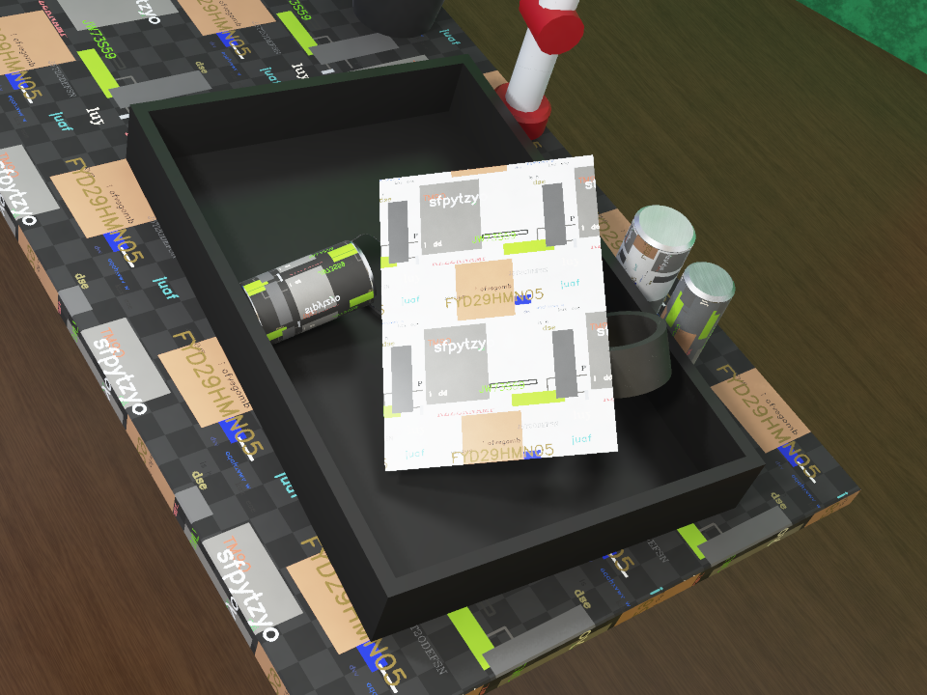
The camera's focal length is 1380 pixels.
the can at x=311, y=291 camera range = 1.29 m
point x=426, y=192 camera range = 1.34 m
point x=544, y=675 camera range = 2.23 m
